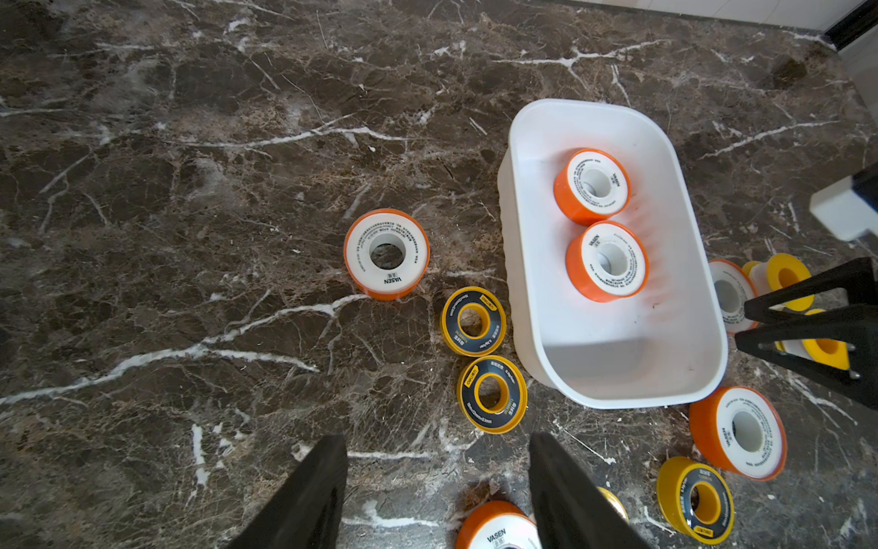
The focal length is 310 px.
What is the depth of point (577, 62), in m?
0.390
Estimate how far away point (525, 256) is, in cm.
23.5
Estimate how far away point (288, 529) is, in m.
0.062
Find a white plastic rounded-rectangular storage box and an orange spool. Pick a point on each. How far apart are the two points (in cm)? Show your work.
White plastic rounded-rectangular storage box: at (638, 351), depth ≈ 29.3 cm
Orange spool: at (592, 193), depth ≈ 31.6 cm
Gap in the image plane ≈ 15.0 cm
Depth gap = 31.6 − 29.3 = 2.3 cm
Straight-line distance = √(gap in the image plane² + depth gap²) = √(15.0² + 2.3²) = 15.2 cm
